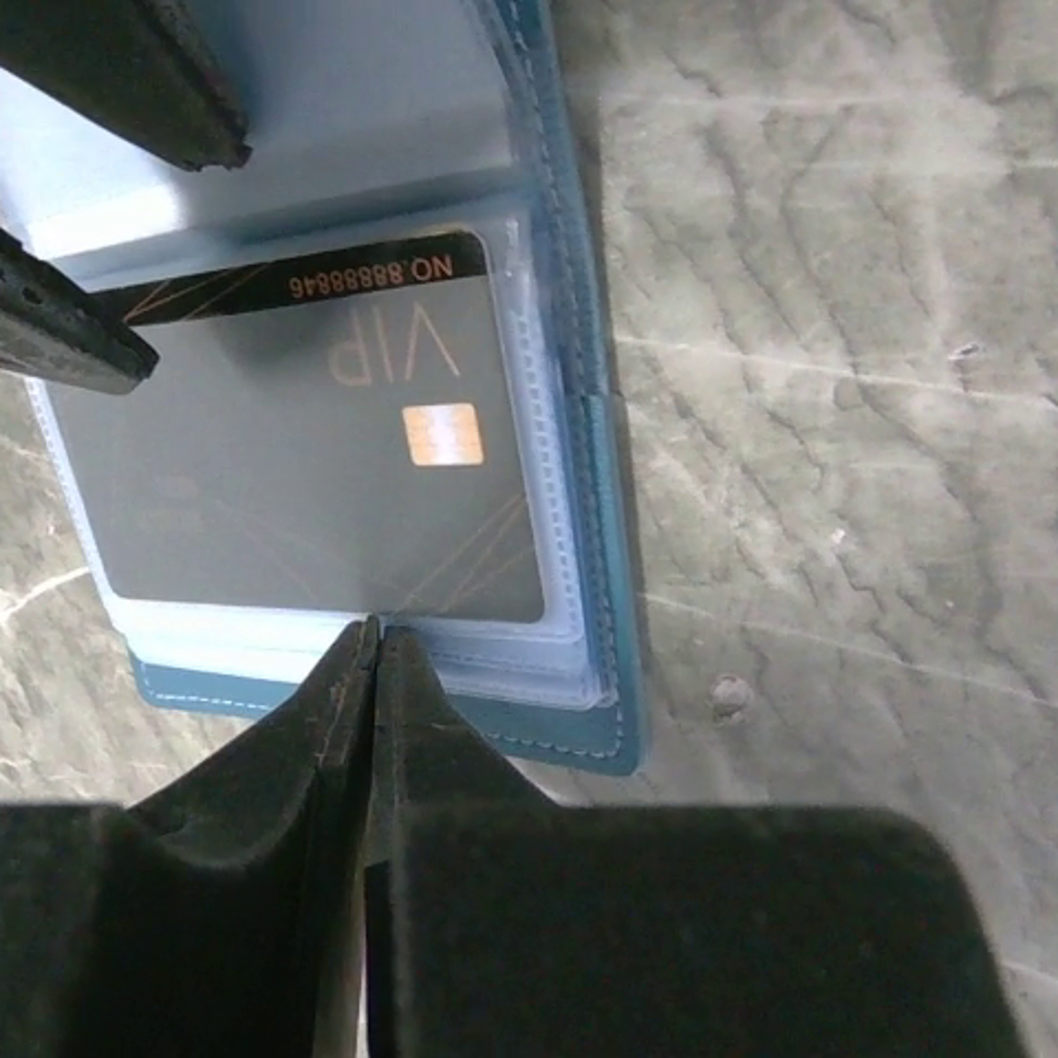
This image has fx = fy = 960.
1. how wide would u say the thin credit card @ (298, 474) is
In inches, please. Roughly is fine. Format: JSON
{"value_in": 2}
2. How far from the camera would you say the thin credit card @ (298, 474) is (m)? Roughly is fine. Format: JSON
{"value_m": 0.15}
